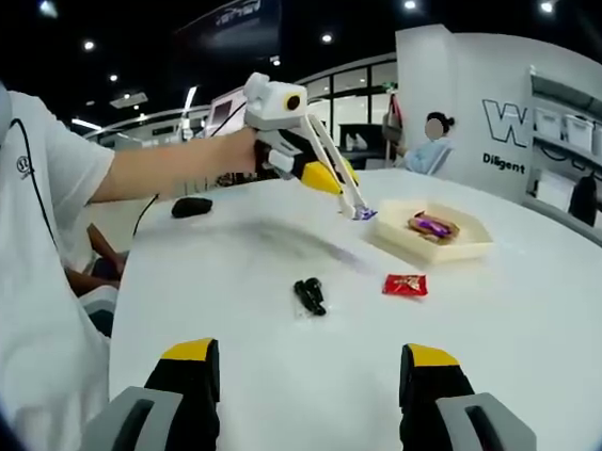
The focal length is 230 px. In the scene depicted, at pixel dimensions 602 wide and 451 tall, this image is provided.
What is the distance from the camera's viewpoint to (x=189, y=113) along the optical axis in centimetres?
437.8

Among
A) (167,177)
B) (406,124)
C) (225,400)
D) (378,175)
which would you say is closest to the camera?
(225,400)

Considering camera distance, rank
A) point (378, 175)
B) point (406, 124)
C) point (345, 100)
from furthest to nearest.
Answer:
point (345, 100) > point (406, 124) > point (378, 175)

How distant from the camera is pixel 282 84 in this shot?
24.5cm

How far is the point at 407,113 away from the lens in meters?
2.25

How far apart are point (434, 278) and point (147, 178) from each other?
1.400ft

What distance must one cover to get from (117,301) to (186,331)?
0.12 meters

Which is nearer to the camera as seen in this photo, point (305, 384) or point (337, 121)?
point (305, 384)

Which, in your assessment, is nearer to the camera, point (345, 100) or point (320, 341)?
point (320, 341)

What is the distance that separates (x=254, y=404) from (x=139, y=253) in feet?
1.02

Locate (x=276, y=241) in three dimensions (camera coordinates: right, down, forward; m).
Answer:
(-0.034, 0.023, 0.319)

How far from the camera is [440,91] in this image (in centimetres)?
181.3

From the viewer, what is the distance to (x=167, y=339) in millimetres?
147

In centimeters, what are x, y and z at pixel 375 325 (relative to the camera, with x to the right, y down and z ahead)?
(6.1, 8.1, 16.4)

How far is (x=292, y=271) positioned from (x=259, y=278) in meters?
0.04

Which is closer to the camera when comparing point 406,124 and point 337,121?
point 406,124

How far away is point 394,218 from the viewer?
377mm

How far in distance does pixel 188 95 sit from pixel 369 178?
526.2 centimetres

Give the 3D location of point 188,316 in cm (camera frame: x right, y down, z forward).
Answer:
(-10.4, 8.1, 17.6)

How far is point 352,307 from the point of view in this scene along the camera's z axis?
0.615ft

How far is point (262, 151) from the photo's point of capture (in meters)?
0.29

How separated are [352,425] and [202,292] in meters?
0.18

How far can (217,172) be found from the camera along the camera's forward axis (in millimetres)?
333
